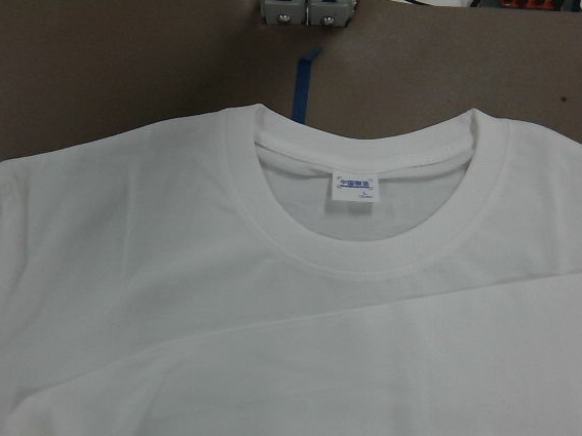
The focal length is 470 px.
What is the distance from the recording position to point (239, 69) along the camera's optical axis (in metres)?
0.355

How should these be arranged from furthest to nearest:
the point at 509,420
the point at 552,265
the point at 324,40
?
the point at 324,40 > the point at 552,265 > the point at 509,420

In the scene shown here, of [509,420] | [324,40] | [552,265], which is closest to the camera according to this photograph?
[509,420]

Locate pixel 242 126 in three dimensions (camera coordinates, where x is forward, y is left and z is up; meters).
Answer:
(0.334, 0.034, 0.064)

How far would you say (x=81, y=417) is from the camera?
27.2 cm

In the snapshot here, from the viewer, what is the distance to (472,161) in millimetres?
323

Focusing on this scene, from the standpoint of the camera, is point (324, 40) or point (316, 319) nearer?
point (316, 319)

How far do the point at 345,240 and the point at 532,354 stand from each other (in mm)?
128

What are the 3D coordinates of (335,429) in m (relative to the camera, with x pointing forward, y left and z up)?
(0.268, -0.025, -0.120)

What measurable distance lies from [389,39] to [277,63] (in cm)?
8.7

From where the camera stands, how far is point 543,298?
291mm

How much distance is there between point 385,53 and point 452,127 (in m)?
0.076

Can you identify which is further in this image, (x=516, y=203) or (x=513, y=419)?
(x=516, y=203)

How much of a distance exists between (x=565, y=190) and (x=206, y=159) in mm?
241

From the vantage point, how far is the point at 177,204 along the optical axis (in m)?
0.318

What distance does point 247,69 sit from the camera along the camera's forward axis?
35.4 cm

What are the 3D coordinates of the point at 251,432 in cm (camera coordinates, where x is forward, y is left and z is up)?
(26.8, 2.2, -12.2)

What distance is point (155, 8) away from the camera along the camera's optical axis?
377 millimetres

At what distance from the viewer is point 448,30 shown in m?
0.362

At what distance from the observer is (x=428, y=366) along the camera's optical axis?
279 millimetres

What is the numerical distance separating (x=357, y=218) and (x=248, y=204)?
0.073m

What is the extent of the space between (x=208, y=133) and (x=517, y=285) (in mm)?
226

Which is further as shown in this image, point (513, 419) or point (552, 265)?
point (552, 265)
